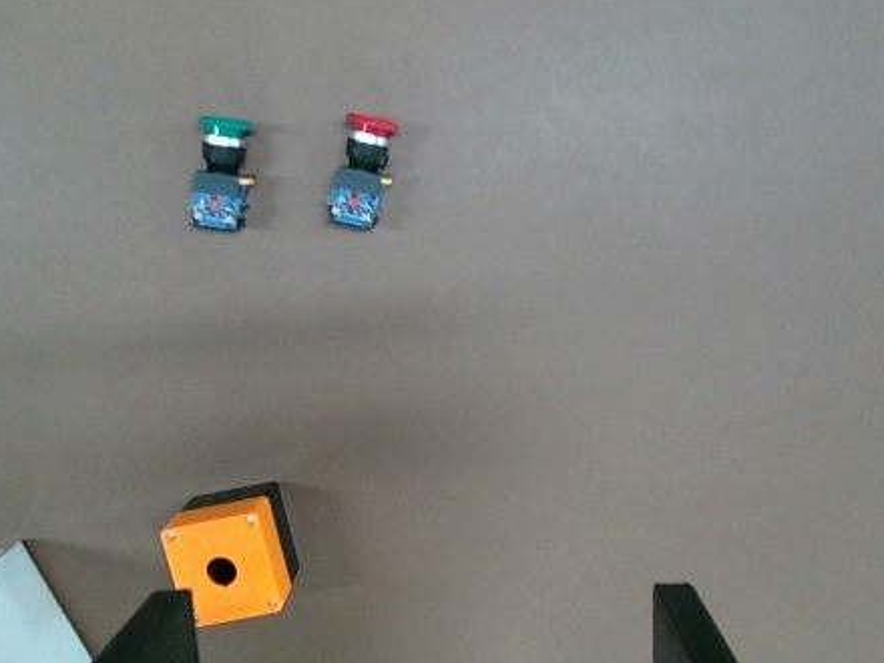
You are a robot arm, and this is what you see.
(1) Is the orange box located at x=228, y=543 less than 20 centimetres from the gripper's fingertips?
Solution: No.
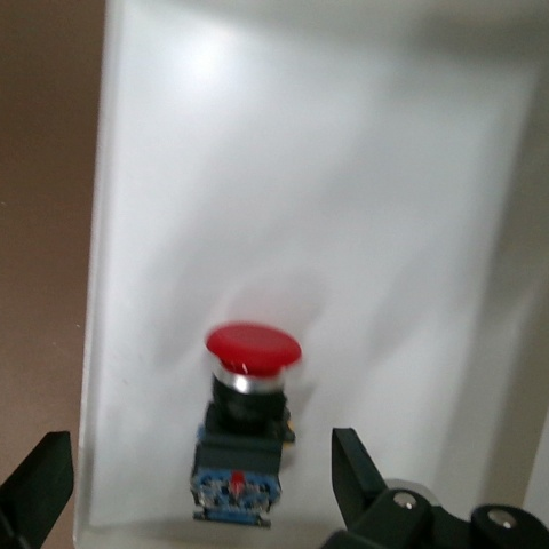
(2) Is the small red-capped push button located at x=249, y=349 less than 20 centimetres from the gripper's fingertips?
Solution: Yes.
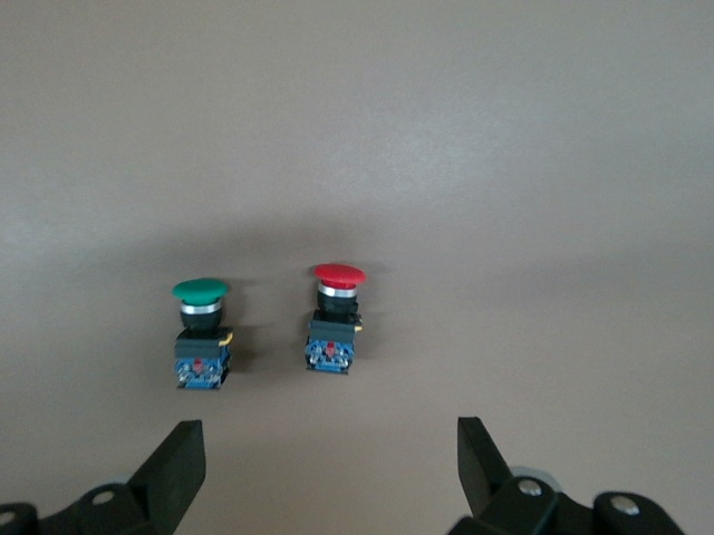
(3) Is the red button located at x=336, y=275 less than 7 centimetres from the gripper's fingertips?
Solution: No.
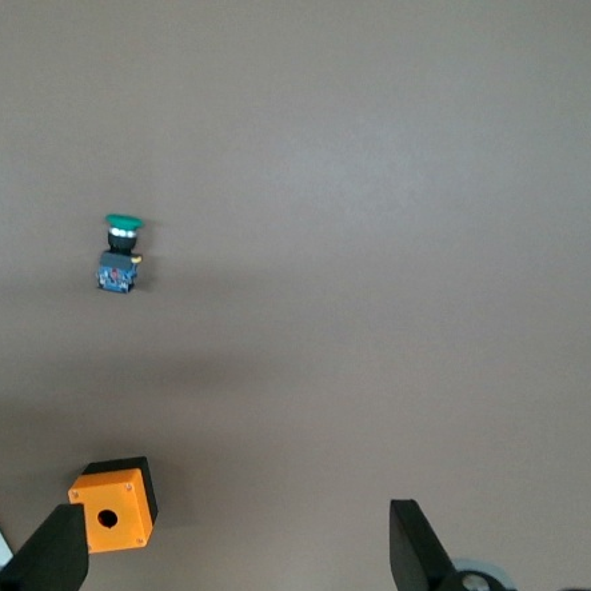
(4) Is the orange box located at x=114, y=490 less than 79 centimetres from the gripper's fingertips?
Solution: Yes.
